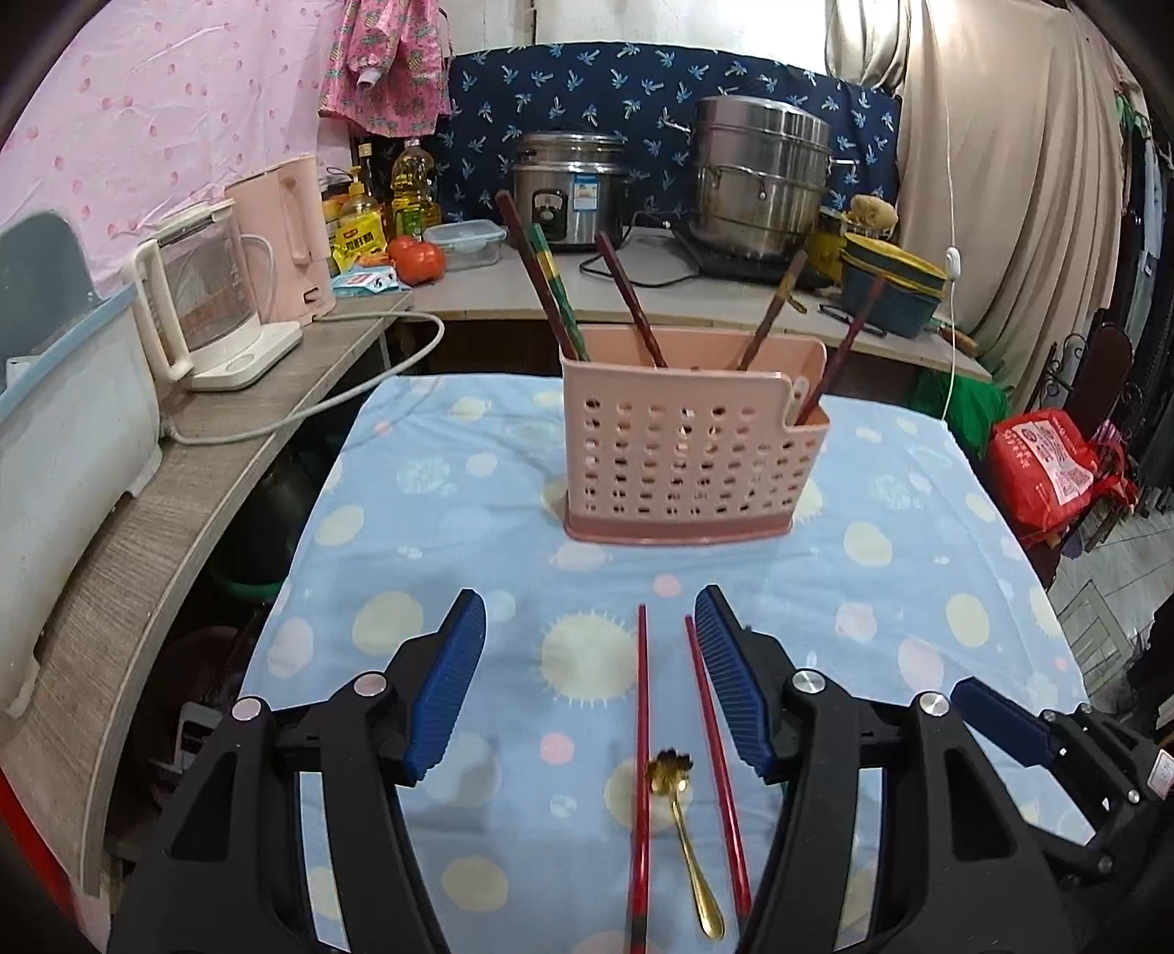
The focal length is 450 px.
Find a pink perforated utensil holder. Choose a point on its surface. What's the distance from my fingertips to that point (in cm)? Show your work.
Where the fingertips would meet: at (587, 593), depth ≈ 13.1 cm
Pink perforated utensil holder: at (687, 452), depth ≈ 28.5 cm
Ahead = object depth - fingertip depth = 28.5 - 13.1 = 15.4 cm
Right of the fingertips ≈ 6.4 cm
Down from the fingertips ≈ -5.0 cm
Straight-line distance = √(ahead² + right² + down²) = √(15.4² + 6.4² + (-5.0)²) = 17.4 cm
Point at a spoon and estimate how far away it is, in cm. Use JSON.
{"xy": [670, 766], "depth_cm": 20.7}
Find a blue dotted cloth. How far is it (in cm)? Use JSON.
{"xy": [899, 584], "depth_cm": 30.0}
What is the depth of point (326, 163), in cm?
73.4
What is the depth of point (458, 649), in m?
0.097
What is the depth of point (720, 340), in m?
0.298
